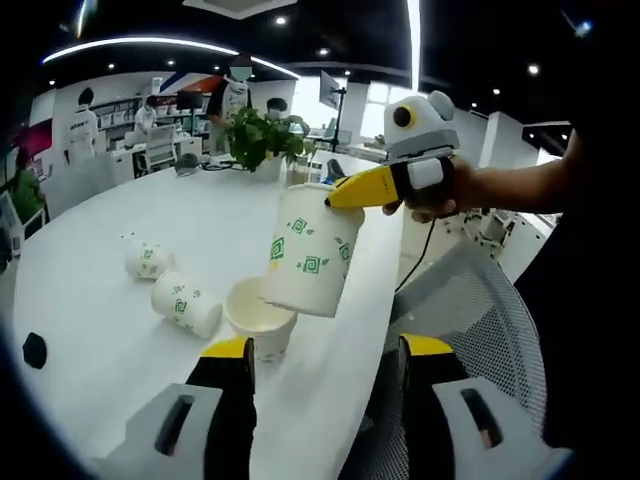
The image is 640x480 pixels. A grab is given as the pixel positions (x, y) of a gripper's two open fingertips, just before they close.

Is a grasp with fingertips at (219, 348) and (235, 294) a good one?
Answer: No

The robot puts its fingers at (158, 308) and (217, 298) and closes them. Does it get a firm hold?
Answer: No

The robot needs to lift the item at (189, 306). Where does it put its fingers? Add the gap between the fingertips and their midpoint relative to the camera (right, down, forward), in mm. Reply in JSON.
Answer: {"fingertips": [[172, 326], [200, 284]], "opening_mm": 80, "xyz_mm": [-181, 85, 224]}

